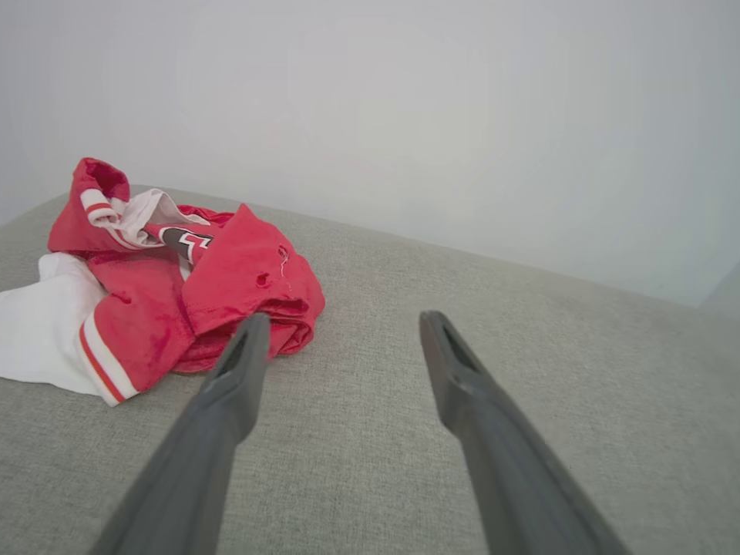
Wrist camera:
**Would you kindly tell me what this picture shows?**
A crumpled red and white garment lies on the left of a grey surface in front of a pale wall, with two dark gripper fingers in the foreground.

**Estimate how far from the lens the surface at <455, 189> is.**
0.60m

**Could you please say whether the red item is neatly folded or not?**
It is not neatly folded; it is lying crumpled in a heap.

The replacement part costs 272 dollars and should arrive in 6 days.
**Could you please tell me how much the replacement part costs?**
272 dollars

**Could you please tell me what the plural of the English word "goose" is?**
The plural of "goose" is "geese".

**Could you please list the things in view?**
Red and white garment, two gripper fingers, grey surface, pale wall

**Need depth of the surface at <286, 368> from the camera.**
0.25m

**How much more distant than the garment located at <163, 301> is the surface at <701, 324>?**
0.22m

